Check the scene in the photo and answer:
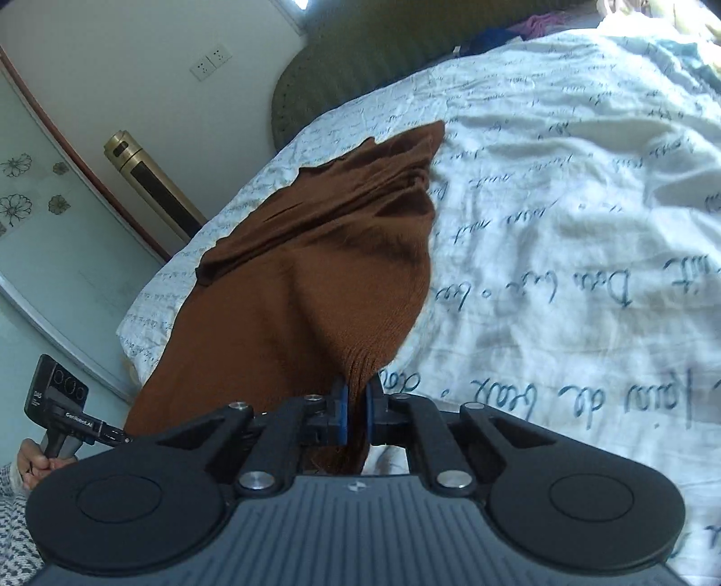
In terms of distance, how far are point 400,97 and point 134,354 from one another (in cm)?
79.0

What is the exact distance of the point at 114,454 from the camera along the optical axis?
52mm

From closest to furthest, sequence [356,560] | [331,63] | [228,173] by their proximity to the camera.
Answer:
[356,560], [331,63], [228,173]

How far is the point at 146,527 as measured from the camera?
0.039 metres

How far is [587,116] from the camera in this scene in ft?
0.730

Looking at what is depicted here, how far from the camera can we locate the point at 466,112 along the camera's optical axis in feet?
1.443

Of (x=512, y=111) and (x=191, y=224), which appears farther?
(x=191, y=224)

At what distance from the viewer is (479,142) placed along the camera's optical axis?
33.7cm

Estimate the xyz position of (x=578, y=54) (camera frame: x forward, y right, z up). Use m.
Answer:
(0.345, 0.364, 0.405)

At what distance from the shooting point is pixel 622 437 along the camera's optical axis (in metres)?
0.104

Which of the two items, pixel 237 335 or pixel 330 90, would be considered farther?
pixel 330 90

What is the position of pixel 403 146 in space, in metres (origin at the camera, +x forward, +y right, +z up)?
(0.415, 0.063, 0.208)

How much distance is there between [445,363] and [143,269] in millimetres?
1496

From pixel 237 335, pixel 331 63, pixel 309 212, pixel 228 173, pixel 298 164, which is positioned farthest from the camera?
pixel 228 173

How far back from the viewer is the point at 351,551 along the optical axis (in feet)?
0.136

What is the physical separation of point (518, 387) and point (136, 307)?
86.7 centimetres

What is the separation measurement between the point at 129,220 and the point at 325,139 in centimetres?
114.0

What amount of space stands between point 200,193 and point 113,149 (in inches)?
18.68

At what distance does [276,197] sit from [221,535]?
24.56 inches

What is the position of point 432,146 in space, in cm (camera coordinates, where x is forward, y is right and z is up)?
(37.6, 9.4, 19.1)

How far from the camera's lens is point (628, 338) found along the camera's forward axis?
126mm

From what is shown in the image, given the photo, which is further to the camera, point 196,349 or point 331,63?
point 331,63

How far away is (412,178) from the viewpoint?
0.347 m
